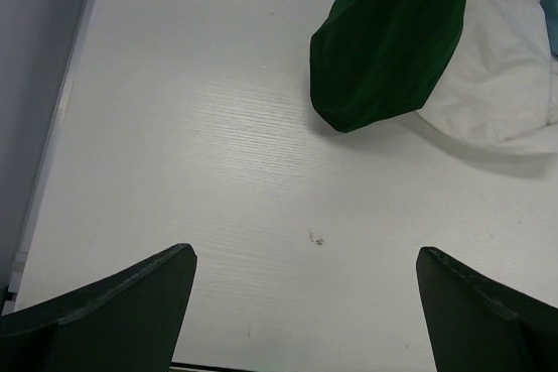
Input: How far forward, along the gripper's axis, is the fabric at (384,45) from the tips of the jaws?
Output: 23.8 cm
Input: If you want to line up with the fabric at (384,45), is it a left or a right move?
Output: Right
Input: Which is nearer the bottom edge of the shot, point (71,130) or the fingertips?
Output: The fingertips
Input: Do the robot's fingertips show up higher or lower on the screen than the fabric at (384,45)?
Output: Lower
